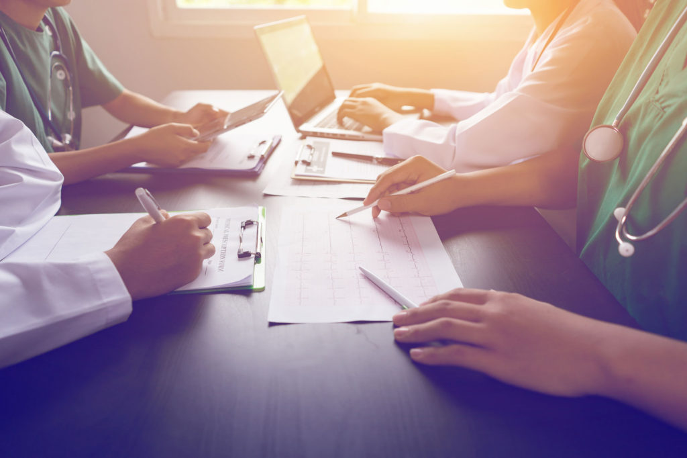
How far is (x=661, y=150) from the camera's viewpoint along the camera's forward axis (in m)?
0.53

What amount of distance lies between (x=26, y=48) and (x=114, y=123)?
1.10 m

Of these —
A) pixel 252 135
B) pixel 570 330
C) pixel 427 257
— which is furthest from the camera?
pixel 252 135

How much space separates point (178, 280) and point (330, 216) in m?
0.29

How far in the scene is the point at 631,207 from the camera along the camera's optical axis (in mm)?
555

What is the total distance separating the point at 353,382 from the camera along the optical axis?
418mm

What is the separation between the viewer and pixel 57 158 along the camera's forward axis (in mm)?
850

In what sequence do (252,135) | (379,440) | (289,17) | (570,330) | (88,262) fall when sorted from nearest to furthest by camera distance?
1. (379,440)
2. (570,330)
3. (88,262)
4. (252,135)
5. (289,17)

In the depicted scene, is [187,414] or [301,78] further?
[301,78]

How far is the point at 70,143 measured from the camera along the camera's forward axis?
1156 millimetres

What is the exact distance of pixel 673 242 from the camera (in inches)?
19.1

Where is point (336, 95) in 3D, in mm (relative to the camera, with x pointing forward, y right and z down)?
(1580, -27, -517)

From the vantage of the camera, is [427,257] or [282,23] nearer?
[427,257]

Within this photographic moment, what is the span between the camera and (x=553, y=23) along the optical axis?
103 centimetres

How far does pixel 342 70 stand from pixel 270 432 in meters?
1.76

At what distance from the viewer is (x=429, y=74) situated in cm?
188

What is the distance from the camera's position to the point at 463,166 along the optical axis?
2.97 feet

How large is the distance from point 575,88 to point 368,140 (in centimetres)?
50

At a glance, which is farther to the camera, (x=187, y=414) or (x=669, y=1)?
(x=669, y=1)

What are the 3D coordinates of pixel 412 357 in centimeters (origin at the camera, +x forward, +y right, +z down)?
(44, 7, 14)

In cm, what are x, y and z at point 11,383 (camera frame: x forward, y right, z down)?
(41, -33, 15)

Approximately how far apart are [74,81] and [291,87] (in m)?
0.64

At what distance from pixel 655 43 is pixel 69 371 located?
0.89 m
